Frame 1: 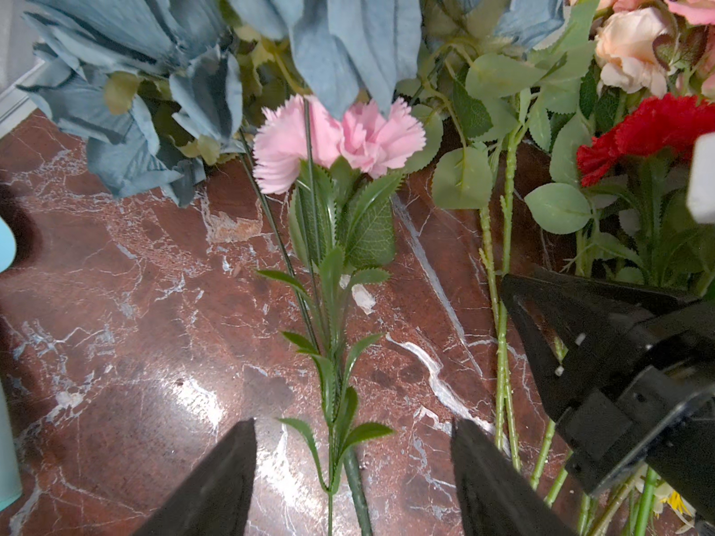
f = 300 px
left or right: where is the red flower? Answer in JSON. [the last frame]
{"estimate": "right"}
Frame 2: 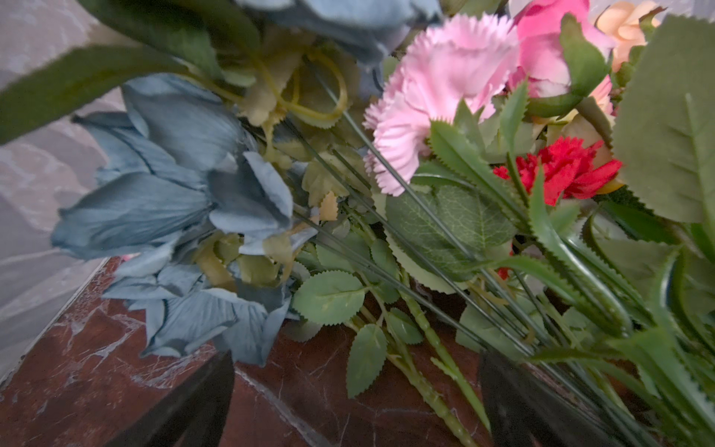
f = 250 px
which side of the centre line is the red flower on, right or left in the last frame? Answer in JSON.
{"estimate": "right"}
